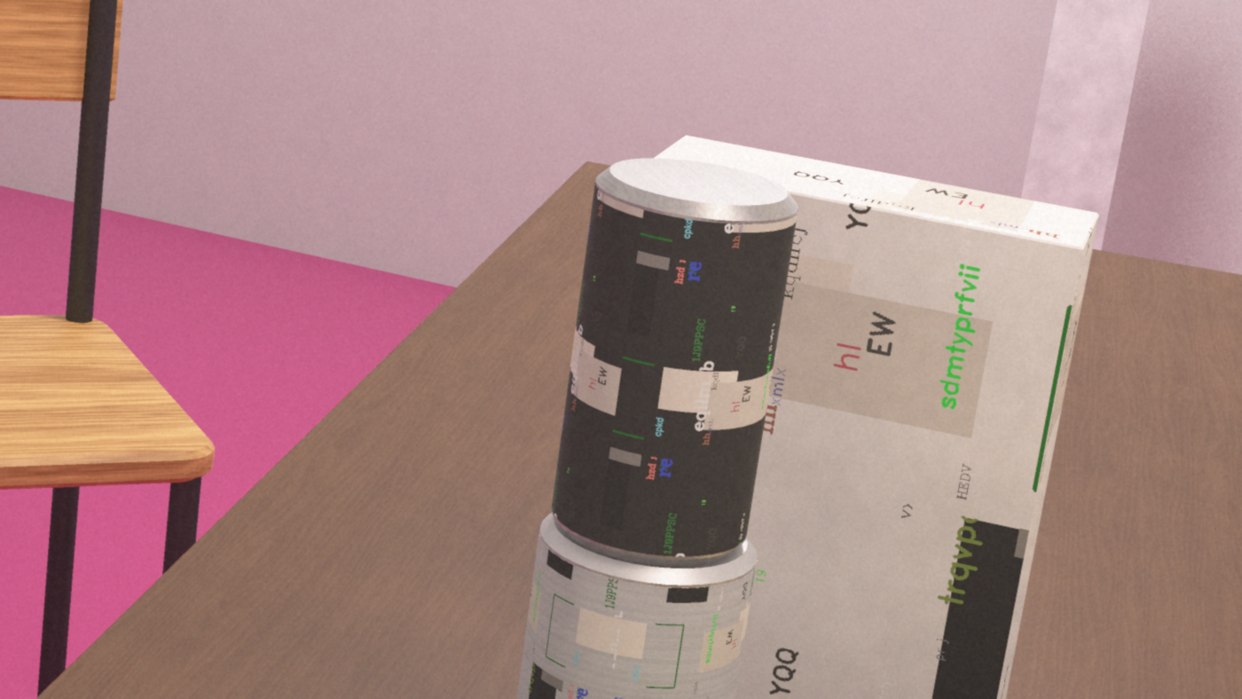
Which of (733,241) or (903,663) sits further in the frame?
(903,663)

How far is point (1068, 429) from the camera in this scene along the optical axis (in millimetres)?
1420

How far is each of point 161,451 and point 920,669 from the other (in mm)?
1470

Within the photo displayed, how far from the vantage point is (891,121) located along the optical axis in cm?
435.7

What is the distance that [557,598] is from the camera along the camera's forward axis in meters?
0.85

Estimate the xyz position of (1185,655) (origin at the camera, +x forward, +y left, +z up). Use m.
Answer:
(1.126, -0.246, -0.133)

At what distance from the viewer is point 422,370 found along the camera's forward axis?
1367 millimetres

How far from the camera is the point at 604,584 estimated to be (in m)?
0.84

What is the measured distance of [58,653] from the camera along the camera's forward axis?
279.1 centimetres

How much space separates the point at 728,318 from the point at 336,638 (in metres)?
0.28

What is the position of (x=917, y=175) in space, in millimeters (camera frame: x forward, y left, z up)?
(4364, -500, 294)

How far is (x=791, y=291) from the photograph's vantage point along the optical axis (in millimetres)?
958

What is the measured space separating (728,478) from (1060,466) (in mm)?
554

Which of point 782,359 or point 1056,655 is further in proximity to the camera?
point 1056,655

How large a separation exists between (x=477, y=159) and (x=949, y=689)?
368.1cm

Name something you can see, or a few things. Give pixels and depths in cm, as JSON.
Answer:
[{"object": "can", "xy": [672, 359], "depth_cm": 81.8}]

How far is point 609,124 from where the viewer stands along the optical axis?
4517 millimetres

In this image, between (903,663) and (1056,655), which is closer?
(903,663)
